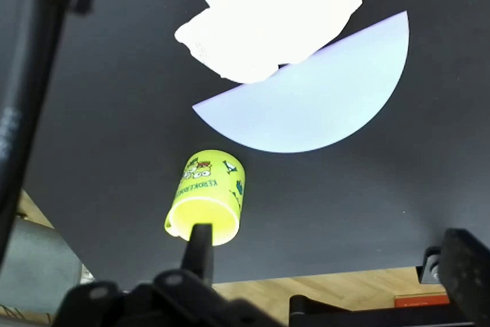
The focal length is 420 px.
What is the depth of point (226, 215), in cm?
51.7
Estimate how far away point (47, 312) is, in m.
1.47
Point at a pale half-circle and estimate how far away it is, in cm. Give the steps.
Pixel: (289, 113)
Opposite edges: (230, 139), (405, 60)
Apparent size = √((405 − 230)² + (139 − 60)²) = 192 px
Physical size ≈ 22.5 cm
Distance = focal length × physical size / apparent size = 420 × 22.5 / 192 = 49.2 cm
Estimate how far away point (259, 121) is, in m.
0.53
